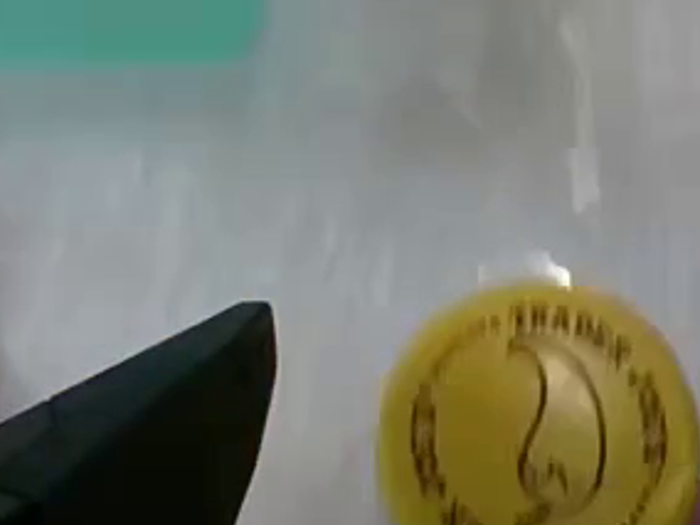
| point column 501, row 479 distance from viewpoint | 11 centimeters |
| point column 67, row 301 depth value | 25 centimeters |
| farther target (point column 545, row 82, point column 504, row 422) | Point column 545, row 82 |
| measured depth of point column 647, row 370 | 11 centimeters |
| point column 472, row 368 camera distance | 11 centimeters |
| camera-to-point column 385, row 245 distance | 24 centimeters |
